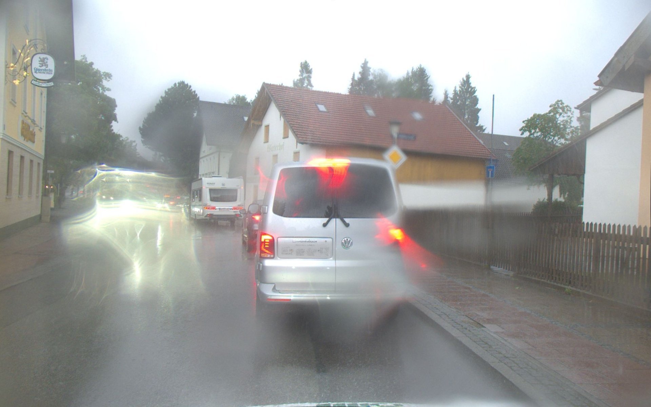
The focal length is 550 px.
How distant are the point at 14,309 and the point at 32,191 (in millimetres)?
16213

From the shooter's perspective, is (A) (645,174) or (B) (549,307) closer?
(B) (549,307)

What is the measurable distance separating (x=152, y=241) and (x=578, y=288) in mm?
32076

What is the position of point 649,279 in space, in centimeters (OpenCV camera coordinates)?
(412, 98, 708)

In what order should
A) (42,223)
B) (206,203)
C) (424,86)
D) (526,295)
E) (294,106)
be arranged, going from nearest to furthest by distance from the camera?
1. (526,295)
2. (424,86)
3. (42,223)
4. (206,203)
5. (294,106)

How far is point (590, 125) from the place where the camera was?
27889 mm

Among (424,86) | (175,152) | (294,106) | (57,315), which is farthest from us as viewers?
(175,152)

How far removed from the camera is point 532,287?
9398mm

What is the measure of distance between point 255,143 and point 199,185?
13.9m

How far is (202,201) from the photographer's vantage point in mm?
29286

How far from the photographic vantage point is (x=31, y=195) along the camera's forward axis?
22.0m

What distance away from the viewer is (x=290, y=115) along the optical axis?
3656 cm

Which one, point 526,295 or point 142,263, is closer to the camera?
point 526,295

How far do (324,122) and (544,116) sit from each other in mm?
13965

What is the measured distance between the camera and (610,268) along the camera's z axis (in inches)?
307

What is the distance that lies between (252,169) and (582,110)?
83.1 feet

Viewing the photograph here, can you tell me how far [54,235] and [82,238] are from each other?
4.43 feet

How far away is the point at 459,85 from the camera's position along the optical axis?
1771 cm

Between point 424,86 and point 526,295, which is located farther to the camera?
point 424,86

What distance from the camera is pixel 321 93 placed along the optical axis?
41393mm

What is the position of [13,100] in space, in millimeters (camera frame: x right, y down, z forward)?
(-9549, -2862, 16446)

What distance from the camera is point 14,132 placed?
16.9 m

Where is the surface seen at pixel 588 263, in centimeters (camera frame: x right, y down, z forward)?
(393, 92, 836)
